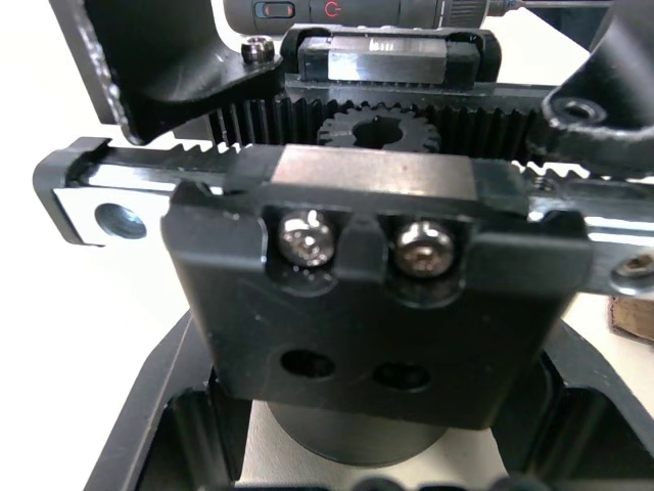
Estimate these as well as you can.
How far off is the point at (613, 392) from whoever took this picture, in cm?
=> 5.8
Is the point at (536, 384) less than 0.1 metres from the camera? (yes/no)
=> Yes.
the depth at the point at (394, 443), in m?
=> 0.084
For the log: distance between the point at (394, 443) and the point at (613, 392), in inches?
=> 1.7
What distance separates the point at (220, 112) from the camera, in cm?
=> 6.2
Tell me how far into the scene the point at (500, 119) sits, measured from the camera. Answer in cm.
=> 6.3
